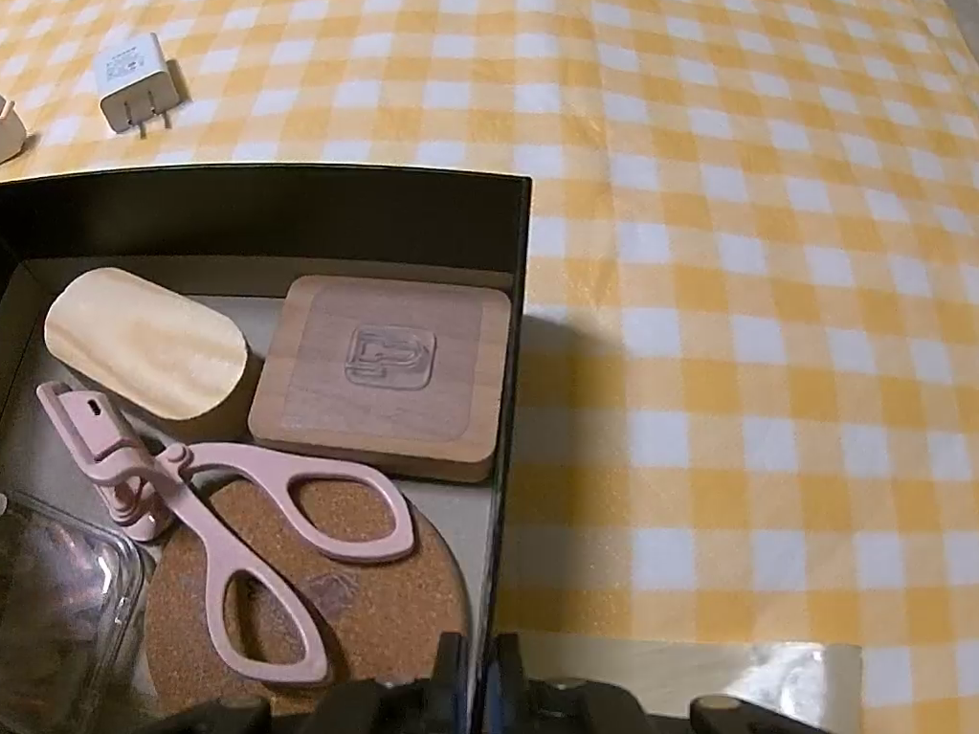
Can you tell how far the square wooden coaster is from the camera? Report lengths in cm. 21.3 cm
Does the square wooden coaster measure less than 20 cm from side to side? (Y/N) Y
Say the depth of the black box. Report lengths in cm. 21.1 cm
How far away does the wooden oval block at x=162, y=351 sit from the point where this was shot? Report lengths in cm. 20.9 cm
